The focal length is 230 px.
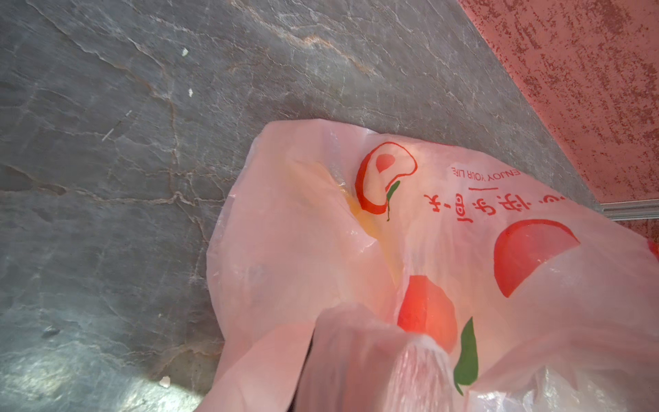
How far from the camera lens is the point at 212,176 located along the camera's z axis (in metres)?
0.172

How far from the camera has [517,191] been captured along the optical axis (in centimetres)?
17.3

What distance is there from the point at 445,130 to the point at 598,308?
24.5cm

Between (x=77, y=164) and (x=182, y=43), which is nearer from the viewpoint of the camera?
(x=77, y=164)

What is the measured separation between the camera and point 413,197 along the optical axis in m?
0.159

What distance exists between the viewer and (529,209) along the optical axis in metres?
0.162

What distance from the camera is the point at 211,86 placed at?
179 mm

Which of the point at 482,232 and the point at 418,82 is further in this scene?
the point at 418,82

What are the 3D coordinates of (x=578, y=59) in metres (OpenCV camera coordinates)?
(0.431, -0.232, 0.398)

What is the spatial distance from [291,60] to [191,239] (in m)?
0.168

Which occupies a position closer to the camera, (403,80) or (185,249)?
(185,249)

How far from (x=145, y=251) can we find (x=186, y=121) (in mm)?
88

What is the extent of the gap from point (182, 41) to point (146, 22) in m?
0.022

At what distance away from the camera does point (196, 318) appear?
15.7 centimetres

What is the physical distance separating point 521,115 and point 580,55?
110 mm

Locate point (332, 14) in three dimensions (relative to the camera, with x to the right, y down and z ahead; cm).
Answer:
(0.6, -18.8, 24.6)

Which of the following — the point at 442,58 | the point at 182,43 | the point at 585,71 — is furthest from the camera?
the point at 585,71

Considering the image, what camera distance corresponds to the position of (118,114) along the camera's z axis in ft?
0.491

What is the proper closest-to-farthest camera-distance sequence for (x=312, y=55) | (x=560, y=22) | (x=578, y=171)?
(x=312, y=55) → (x=560, y=22) → (x=578, y=171)

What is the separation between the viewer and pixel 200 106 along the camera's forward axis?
0.174 m

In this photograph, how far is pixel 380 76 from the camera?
0.269 meters

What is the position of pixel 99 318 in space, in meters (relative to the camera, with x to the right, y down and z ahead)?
(-0.132, 0.061, 0.134)

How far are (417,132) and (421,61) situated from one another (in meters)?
0.099
